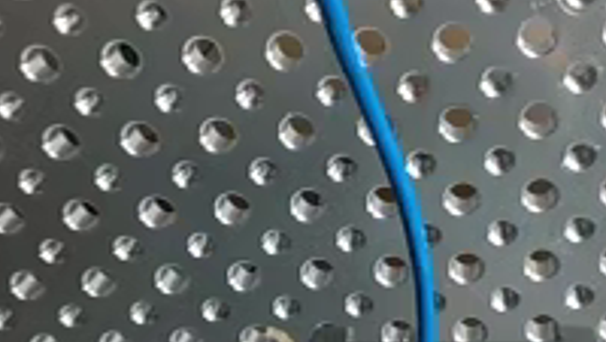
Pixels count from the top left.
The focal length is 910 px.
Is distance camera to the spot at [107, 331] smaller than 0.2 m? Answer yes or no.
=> No.
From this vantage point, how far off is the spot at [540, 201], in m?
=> 0.233
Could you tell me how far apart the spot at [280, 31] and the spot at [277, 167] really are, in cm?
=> 3.5
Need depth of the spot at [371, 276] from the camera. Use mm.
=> 245
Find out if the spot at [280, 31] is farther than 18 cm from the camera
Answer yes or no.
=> Yes.
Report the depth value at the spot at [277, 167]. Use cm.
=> 23.8
